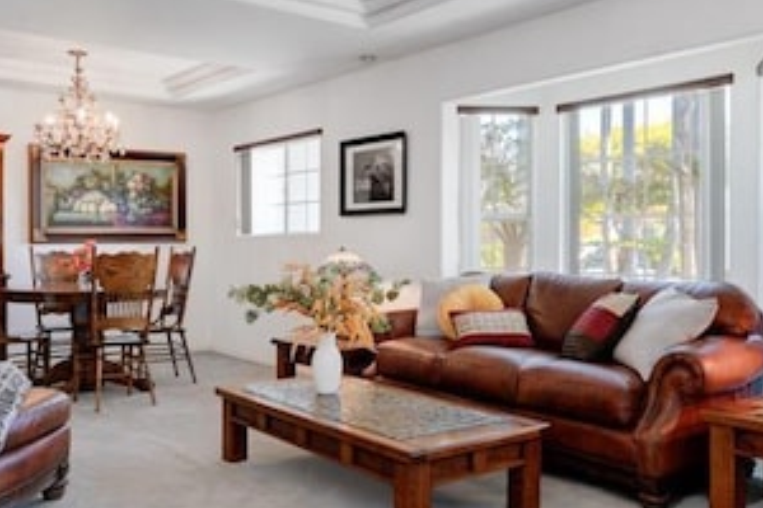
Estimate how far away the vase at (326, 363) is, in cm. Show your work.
Edges: (327, 331), (326, 395)
True size ≈ 29.3 cm
Apparent size = √((327 - 326)² + (395 - 331)²) = 64 px
Focal length ≈ 840 px
Distance = focal length × true size / apparent size = 840 × 29.3 / 64 = 384.6 cm
